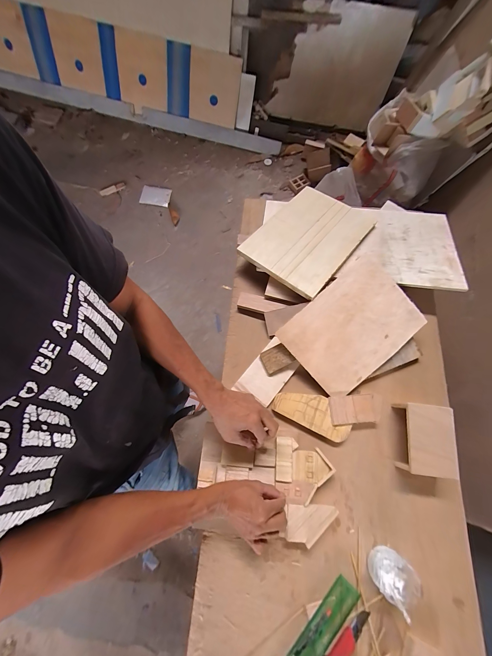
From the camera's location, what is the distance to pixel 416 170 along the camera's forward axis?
3.372 ft

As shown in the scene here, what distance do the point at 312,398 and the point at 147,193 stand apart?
1743mm

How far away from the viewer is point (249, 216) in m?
0.728

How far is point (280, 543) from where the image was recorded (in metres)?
0.481

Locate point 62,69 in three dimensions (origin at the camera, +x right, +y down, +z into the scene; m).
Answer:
(-1.208, -1.709, 1.611)

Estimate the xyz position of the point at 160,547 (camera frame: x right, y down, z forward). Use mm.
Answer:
(-394, 1008, 1122)

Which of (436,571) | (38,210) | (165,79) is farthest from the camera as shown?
(165,79)

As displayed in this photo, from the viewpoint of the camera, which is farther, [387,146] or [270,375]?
[387,146]

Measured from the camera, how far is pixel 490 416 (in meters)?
0.658

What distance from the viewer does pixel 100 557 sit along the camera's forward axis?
295 millimetres

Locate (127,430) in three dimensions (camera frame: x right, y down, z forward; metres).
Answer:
(-0.177, 0.154, 0.366)

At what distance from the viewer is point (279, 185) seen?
5.511ft

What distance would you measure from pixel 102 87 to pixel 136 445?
235.4cm

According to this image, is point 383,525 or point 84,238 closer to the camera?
point 84,238

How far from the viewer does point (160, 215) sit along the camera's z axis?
5.150ft

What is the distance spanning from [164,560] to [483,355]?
4.880 ft

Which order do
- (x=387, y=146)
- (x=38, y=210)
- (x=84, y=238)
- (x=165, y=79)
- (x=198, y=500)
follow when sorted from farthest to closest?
1. (x=165, y=79)
2. (x=387, y=146)
3. (x=198, y=500)
4. (x=84, y=238)
5. (x=38, y=210)

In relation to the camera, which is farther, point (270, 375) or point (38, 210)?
point (270, 375)

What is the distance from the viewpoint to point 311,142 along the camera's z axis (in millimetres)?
1660

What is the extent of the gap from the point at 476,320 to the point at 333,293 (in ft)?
1.848

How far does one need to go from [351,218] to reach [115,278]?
0.608 meters

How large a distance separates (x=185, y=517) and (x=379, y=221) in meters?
0.789

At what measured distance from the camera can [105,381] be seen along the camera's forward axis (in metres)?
0.300
